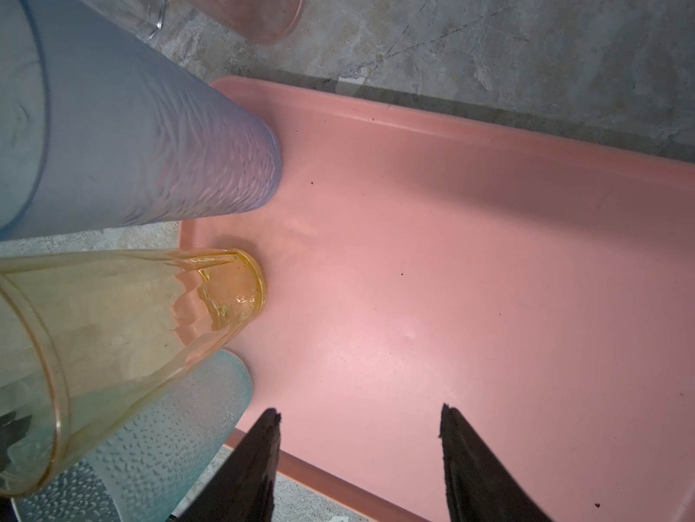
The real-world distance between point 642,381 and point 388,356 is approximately 15.1 cm.
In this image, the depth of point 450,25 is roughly 17.2 cm.
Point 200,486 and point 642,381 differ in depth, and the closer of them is point 642,381.
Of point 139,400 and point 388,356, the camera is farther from point 388,356.
